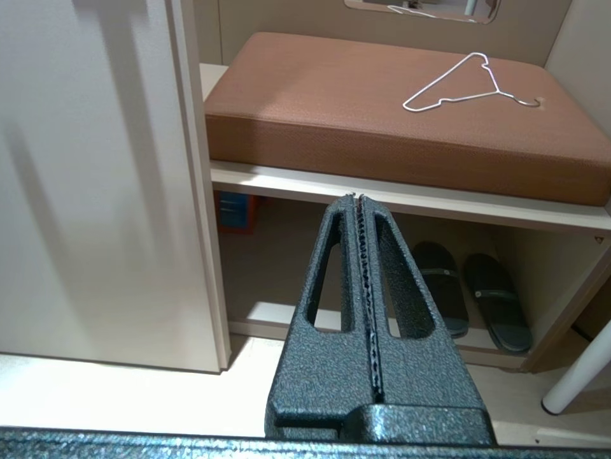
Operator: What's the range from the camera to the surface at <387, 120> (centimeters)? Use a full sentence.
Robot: In this image, the depth of the surface at <387, 120> is roughly 66.0 centimeters.
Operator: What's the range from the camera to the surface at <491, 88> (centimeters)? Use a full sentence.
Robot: In this image, the depth of the surface at <491, 88> is roughly 79.5 centimeters.
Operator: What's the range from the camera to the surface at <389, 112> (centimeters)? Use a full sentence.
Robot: In this image, the depth of the surface at <389, 112> is roughly 68.0 centimeters.
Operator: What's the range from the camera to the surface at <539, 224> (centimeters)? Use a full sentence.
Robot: In this image, the depth of the surface at <539, 224> is roughly 64.6 centimeters.
